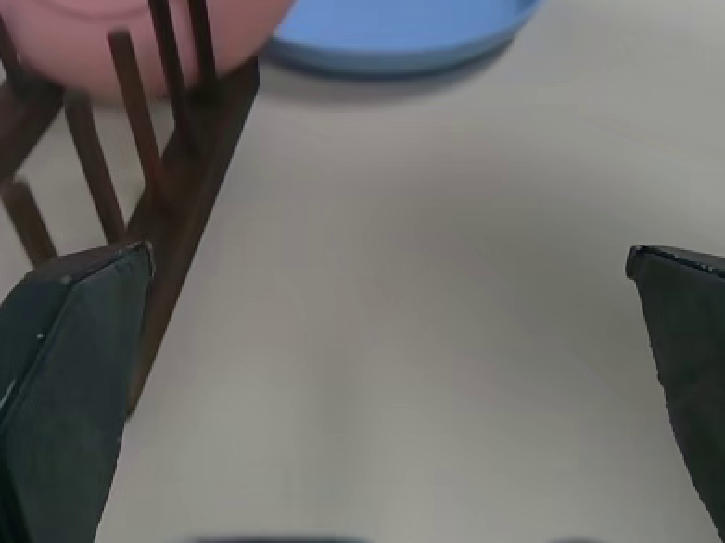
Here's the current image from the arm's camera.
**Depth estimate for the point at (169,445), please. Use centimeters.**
22.9cm

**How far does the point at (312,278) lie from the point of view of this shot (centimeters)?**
27.5cm

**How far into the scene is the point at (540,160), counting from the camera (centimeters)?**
32.1cm

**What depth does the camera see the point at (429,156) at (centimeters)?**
32.3cm

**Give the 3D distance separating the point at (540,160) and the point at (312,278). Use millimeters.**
118mm

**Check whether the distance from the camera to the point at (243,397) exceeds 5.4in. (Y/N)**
Y

